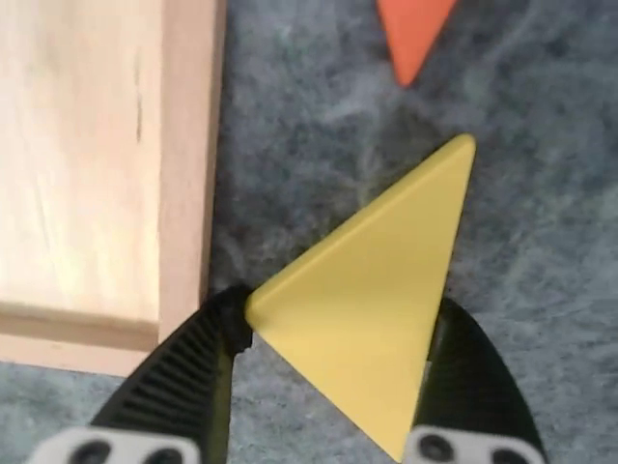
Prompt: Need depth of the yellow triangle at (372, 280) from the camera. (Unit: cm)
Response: approx. 10.7 cm

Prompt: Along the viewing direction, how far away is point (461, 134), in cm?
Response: approx. 9.6 cm

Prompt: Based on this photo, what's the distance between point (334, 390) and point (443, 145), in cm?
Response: approx. 7.1 cm

